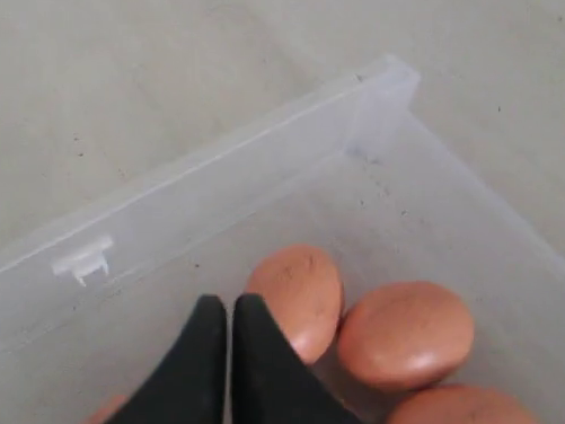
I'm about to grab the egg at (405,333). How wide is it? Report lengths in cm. 5
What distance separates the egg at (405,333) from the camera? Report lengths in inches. 9
